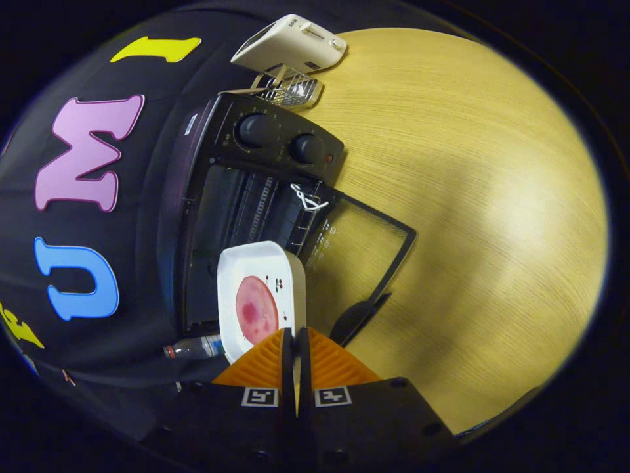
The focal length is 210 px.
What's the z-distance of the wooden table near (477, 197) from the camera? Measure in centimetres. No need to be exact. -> 17 cm
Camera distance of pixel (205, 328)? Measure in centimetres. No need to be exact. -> 25 cm
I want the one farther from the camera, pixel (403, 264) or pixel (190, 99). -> pixel (190, 99)
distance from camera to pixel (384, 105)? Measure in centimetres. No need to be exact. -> 23 cm
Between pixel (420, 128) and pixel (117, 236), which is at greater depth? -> pixel (117, 236)
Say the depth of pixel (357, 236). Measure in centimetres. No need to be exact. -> 27 cm
